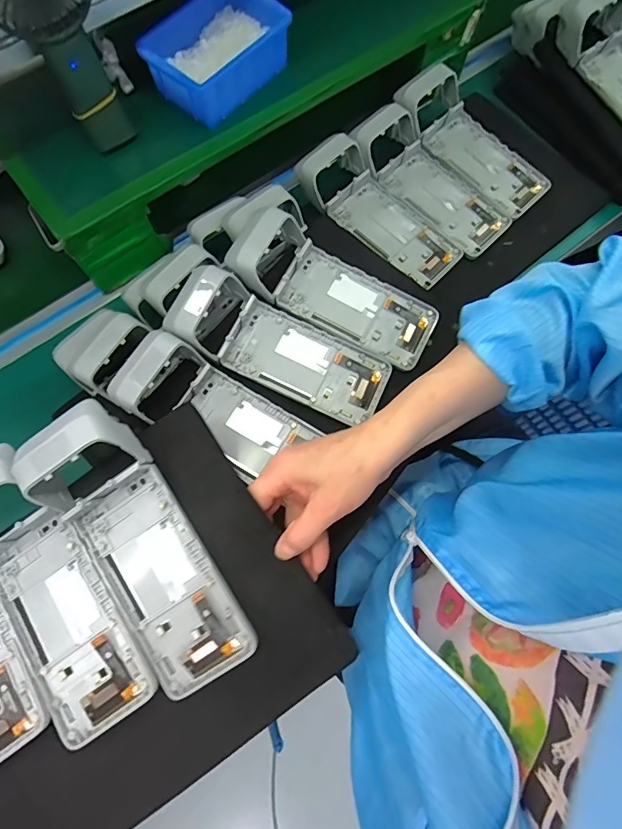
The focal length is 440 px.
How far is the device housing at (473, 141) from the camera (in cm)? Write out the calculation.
Edges: (411, 79), (527, 210)
Physical span: about 23.1 cm
Span in the image = sqrt((527 - 411)^2 + (210 - 79)^2) = 175 px
Depth = focal length * physical span / span in the image = 440 * 23.1 / 175 = 58.1 cm
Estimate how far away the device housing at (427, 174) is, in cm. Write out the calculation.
Edges: (367, 119), (489, 248)
Physical span: about 22.6 cm
Span in the image = sqrt((489 - 367)^2 + (248 - 119)^2) = 178 px
Depth = focal length * physical span / span in the image = 440 * 22.6 / 178 = 55.9 cm
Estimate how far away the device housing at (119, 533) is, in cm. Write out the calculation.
Edges: (52, 421), (228, 670)
Physical span: about 23.4 cm
Span in the image = sqrt((228 - 52)^2 + (670 - 421)^2) = 305 px
Depth = focal length * physical span / span in the image = 440 * 23.4 / 305 = 33.8 cm
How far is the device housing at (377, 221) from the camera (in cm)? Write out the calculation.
Edges: (312, 150), (438, 282)
Physical span: about 22.6 cm
Span in the image = sqrt((438 - 312)^2 + (282 - 150)^2) = 182 px
Depth = focal length * physical span / span in the image = 440 * 22.6 / 182 = 54.6 cm
